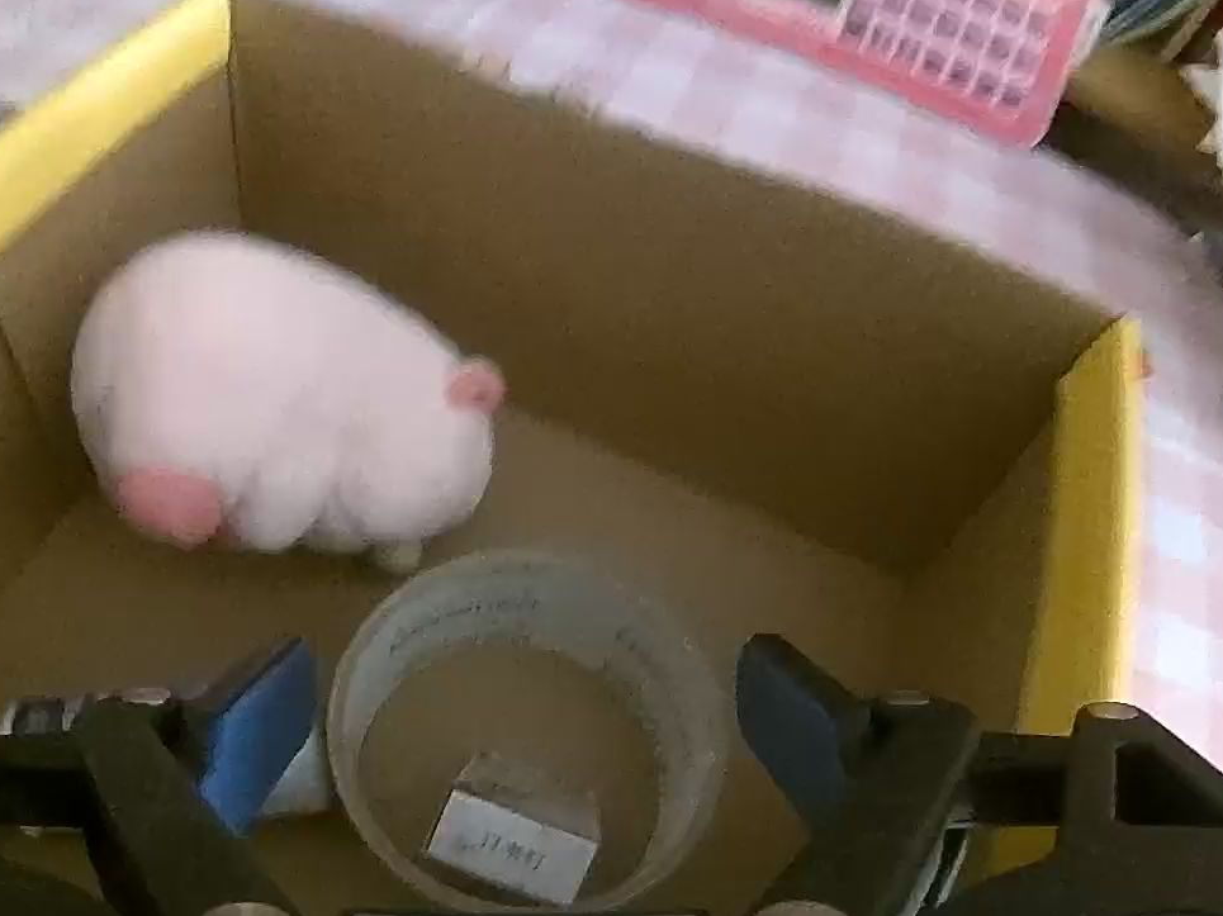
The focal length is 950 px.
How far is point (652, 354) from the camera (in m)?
0.254
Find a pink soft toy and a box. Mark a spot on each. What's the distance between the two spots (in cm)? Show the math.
Pink soft toy: pixel (252, 398), depth: about 20.2 cm
Box: pixel (795, 414), depth: about 24.6 cm
Difference across the image: about 13.2 cm
Depth difference = 24.6 - 20.2 = 4.4 cm
Straight-line distance = sqrt(difference across the image^2 + depth difference^2) = sqrt(13.2^2 + 4.4^2) = 13.9 cm
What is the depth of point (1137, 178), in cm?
44.8
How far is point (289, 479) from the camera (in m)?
0.206
